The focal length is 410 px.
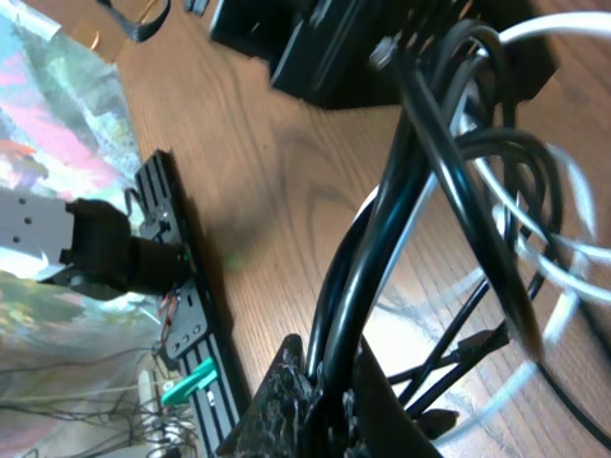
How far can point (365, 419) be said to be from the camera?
64mm

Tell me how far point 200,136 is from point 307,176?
21.6 centimetres

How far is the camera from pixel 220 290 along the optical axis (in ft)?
1.581

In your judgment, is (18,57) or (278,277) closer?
(278,277)

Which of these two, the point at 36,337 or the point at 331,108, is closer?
the point at 331,108

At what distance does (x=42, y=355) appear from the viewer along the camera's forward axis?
150.4 centimetres

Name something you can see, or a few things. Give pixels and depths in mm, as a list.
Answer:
- black rail (186, 317): 459 mm

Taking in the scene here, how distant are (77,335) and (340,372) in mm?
1672

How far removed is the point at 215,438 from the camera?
1.330 ft

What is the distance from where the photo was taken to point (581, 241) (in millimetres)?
281

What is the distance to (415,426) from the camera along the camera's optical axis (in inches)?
2.40

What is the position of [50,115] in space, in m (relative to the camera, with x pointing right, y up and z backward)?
(-0.546, 0.244, -0.889)

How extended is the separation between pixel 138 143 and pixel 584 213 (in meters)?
0.636

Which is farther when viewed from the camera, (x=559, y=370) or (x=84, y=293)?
(x=84, y=293)

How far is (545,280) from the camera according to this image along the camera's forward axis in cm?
28.7

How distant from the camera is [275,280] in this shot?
0.436 m

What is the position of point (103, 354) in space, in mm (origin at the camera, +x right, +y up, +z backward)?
(-796, -495, -1643)

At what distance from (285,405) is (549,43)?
33.1cm
